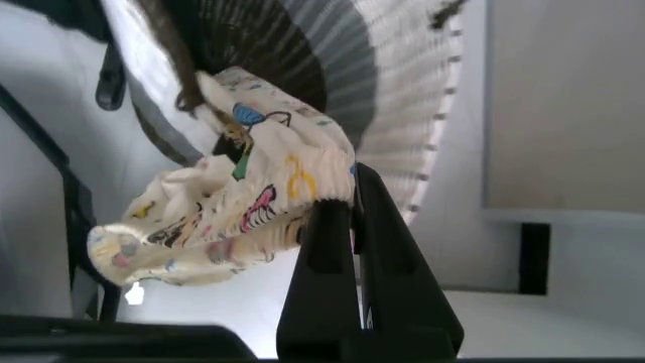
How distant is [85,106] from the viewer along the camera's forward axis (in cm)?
56.6

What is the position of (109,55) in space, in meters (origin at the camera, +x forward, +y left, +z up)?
(0.574, 0.375, 0.224)

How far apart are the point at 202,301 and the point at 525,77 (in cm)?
101.9

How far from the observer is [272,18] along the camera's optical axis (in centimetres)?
57.6

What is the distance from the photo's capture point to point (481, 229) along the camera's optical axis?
987 mm

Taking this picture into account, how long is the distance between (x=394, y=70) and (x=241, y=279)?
0.509 m

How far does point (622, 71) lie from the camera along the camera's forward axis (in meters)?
0.745

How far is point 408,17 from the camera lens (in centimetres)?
38.5

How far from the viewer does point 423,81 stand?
14.64 inches

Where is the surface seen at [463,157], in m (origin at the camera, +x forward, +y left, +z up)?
(0.965, -0.424, 0.072)

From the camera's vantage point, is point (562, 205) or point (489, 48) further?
point (489, 48)

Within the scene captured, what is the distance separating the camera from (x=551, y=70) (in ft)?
2.846

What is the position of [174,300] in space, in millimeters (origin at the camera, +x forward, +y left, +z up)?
(624, 280, -229)

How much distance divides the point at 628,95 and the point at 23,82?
1.203 meters

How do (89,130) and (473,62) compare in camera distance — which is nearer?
(89,130)

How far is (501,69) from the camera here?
98.2 cm

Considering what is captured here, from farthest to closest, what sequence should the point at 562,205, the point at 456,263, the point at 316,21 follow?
1. the point at 456,263
2. the point at 562,205
3. the point at 316,21

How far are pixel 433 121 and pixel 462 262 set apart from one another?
0.743 meters

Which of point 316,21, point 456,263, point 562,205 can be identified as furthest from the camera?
point 456,263

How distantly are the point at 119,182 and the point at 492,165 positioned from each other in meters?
0.956

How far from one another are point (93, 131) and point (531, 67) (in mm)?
1081

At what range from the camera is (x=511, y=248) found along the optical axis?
3.424ft

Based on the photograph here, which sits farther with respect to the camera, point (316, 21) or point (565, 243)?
point (565, 243)
